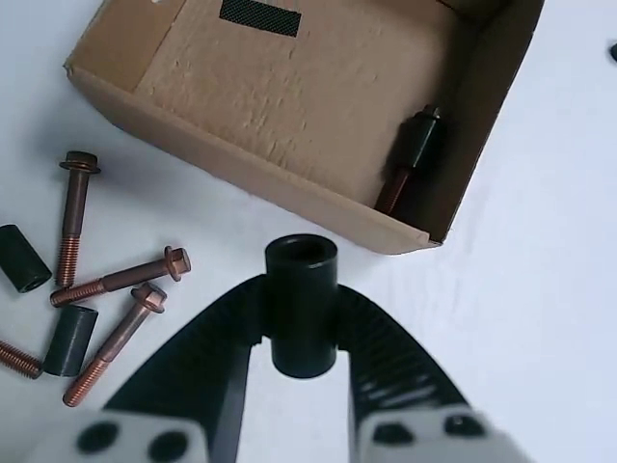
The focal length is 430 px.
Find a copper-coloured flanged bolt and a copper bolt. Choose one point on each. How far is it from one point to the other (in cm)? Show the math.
Copper-coloured flanged bolt: at (80, 163), depth ~ 23.7 cm
Copper bolt: at (150, 298), depth ~ 23.2 cm
Gap in the image plane ~ 8.3 cm
Depth gap = 23.7 - 23.2 = 0.5 cm
Distance = sqrt(gap in the image plane**2 + depth gap**2) = sqrt(8.3**2 + 0.5**2) = 8.3 cm
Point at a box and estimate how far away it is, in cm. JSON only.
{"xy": [287, 103], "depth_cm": 27.7}
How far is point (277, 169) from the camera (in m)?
0.201
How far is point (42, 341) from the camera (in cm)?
23.4
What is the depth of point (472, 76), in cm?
27.9
